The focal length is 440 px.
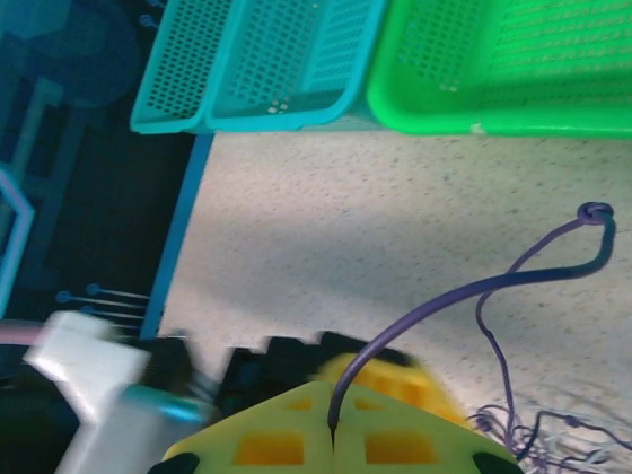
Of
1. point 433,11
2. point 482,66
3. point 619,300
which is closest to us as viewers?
point 619,300

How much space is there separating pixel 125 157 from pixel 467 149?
57.0 centimetres

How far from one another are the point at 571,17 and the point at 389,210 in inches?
8.33

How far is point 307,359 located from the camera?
0.575 ft

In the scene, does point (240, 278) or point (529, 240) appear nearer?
point (529, 240)

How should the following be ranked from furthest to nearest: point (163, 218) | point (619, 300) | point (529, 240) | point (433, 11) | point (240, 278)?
point (163, 218), point (240, 278), point (433, 11), point (529, 240), point (619, 300)

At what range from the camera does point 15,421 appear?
0.17 m

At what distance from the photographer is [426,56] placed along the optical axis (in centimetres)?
36.0

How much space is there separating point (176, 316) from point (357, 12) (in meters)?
0.49

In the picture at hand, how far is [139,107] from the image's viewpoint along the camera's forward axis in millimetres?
719

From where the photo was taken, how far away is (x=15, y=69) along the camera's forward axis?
2.045 feet

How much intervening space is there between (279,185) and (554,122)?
37.5 cm

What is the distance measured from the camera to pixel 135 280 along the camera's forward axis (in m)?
0.77

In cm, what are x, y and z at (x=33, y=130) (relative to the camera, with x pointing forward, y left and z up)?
(64.5, 40.8, 15.4)

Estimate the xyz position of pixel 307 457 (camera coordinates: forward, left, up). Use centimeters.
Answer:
(6.2, 0.1, -3.1)

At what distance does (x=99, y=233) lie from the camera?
0.72 meters

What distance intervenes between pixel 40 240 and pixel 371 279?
0.53 m

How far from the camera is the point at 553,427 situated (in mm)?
280

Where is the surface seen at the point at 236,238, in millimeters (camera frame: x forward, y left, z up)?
(606, 108, -2)

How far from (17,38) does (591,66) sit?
2.310 ft

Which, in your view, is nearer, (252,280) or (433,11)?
(433,11)

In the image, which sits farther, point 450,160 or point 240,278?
point 240,278

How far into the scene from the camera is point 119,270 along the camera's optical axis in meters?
0.74
